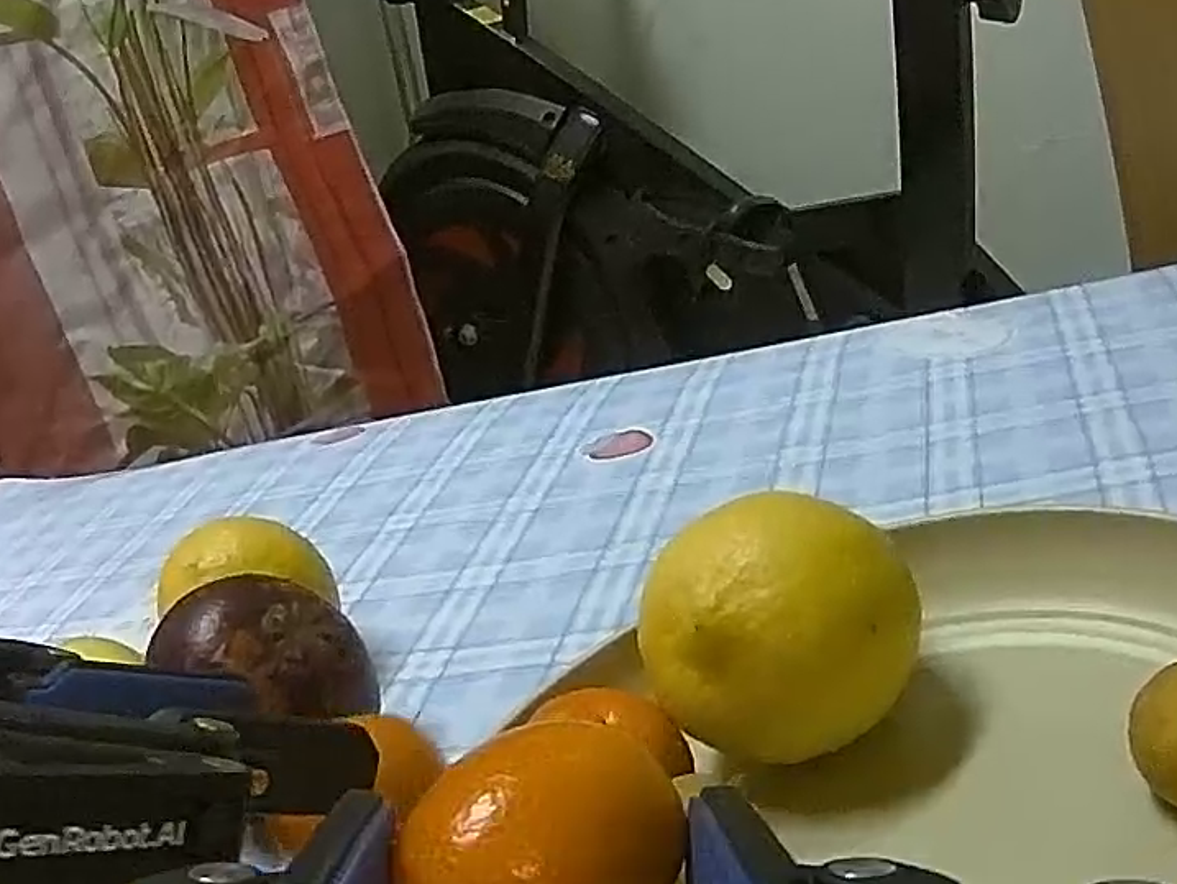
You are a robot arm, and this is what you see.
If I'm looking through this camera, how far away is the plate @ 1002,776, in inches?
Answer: 8.9 inches
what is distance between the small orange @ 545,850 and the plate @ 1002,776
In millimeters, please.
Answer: 134 millimeters
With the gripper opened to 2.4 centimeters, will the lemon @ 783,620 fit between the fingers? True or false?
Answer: false
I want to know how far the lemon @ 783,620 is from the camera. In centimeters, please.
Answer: 22.2 centimeters
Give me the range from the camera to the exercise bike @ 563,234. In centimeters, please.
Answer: 127.2 centimeters
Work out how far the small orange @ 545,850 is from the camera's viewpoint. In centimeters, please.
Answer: 12.9 centimeters
